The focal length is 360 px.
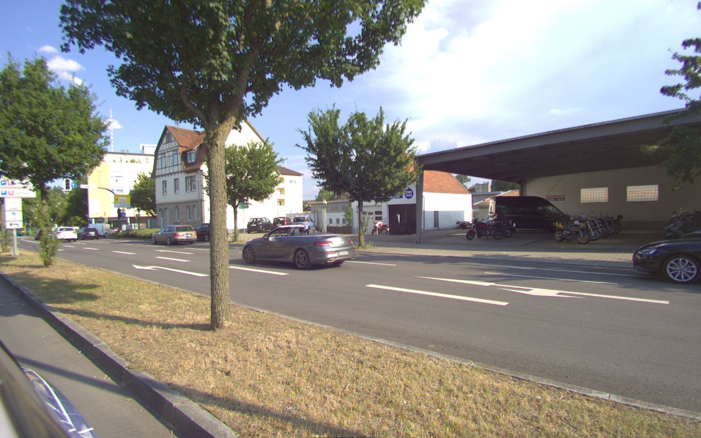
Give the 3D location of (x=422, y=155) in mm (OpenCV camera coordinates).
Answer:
(4255, -3340, 20017)

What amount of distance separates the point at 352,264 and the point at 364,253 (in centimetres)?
73

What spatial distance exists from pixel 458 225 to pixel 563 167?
1139 centimetres

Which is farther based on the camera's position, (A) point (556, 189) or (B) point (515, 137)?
(A) point (556, 189)

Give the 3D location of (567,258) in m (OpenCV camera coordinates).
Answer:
(7.94, 1.41, 13.00)

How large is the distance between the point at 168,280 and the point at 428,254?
10326 millimetres

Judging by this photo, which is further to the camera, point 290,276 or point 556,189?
point 556,189

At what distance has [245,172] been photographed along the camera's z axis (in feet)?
83.3

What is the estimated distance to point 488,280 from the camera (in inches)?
348

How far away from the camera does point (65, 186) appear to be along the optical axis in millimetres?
42165

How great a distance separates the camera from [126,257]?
57.7 ft

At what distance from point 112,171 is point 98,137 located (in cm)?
6463

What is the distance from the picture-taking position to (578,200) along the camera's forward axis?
1274 inches

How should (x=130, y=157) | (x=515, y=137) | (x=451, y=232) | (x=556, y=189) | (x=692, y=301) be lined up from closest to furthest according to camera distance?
(x=692, y=301) < (x=515, y=137) < (x=451, y=232) < (x=556, y=189) < (x=130, y=157)

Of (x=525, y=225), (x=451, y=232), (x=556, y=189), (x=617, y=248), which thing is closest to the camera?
(x=617, y=248)

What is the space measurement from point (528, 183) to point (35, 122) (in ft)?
120

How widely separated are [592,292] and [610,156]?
18.4 meters

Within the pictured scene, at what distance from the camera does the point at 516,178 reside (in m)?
32.0

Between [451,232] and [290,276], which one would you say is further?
[451,232]

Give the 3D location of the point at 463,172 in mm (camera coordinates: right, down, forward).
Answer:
(8270, -3077, 25347)

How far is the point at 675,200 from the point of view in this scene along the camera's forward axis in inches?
1091

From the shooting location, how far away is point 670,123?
13.7 m

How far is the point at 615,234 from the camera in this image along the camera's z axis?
23.1 meters
